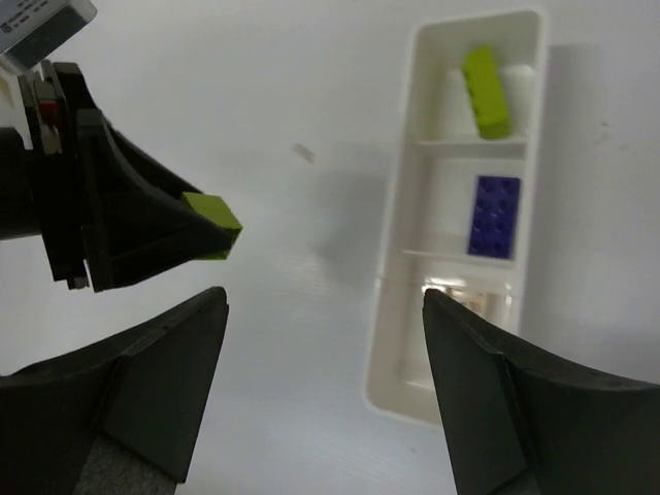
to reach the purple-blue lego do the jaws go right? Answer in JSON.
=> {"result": true}
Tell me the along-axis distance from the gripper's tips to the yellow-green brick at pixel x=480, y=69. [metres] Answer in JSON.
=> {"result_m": 0.219}
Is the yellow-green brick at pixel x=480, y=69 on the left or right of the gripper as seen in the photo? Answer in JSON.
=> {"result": "right"}
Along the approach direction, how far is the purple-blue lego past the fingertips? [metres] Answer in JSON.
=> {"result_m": 0.149}
